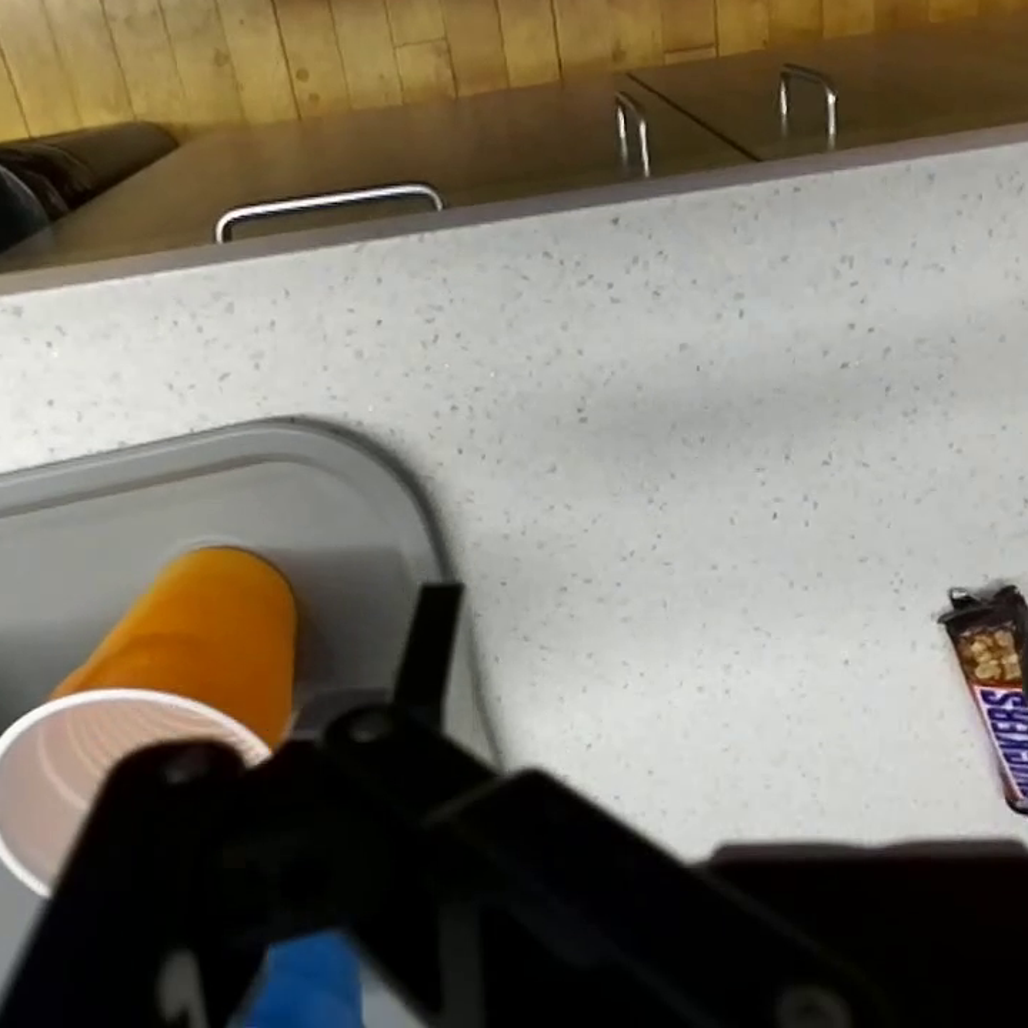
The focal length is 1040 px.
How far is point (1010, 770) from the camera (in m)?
0.47
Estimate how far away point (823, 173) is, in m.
0.36
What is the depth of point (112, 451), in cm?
38.4
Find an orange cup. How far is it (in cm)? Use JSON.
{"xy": [183, 676], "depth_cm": 31.5}
